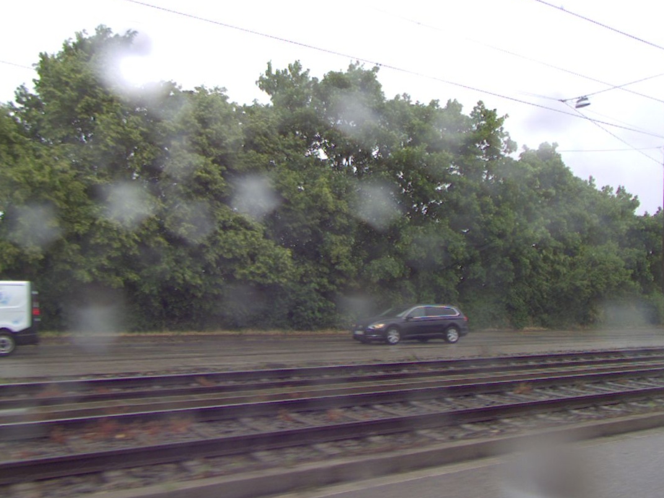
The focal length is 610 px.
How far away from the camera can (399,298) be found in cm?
3050

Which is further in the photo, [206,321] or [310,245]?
[310,245]

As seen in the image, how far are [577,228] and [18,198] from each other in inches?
1294

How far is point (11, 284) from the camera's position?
600 inches

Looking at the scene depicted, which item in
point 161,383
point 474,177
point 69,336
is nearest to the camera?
point 161,383

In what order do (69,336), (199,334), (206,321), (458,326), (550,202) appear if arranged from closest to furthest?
(69,336)
(199,334)
(458,326)
(206,321)
(550,202)

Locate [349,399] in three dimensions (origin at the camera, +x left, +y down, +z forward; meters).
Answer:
(-0.21, 1.90, 7.94)

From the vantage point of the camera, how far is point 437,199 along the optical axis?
36297mm

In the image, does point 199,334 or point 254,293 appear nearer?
point 199,334

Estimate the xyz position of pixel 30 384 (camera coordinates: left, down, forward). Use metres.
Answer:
(4.20, 1.82, 8.04)

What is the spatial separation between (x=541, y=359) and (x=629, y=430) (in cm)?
639

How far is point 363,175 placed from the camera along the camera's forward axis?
31757mm

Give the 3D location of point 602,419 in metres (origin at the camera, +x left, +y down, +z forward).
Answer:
(-2.99, 1.84, 7.06)

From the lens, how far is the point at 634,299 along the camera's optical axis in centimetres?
4339

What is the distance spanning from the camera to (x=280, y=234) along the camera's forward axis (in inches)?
1160

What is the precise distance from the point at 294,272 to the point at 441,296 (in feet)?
26.9

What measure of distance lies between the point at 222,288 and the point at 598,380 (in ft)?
59.0

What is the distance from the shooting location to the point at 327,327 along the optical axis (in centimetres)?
2906

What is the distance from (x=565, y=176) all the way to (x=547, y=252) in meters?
5.60

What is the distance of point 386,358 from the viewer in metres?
12.6

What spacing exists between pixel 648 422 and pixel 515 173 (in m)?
29.9

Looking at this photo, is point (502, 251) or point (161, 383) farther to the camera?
point (502, 251)

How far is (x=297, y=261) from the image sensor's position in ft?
90.1
